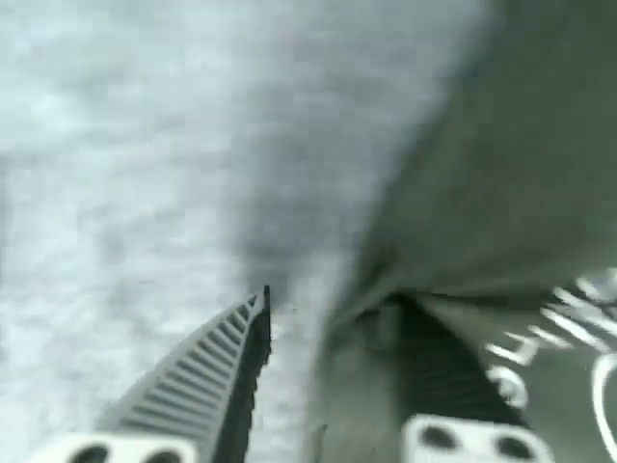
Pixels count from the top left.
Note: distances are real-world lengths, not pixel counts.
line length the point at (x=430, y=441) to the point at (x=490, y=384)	23 millimetres
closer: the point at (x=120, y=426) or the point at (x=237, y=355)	The point at (x=120, y=426)
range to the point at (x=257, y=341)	114 millimetres
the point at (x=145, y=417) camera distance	82 millimetres
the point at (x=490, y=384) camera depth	89 millimetres
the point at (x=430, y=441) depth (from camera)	74 millimetres
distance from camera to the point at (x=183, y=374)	93 millimetres
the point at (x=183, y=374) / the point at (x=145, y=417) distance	13 millimetres
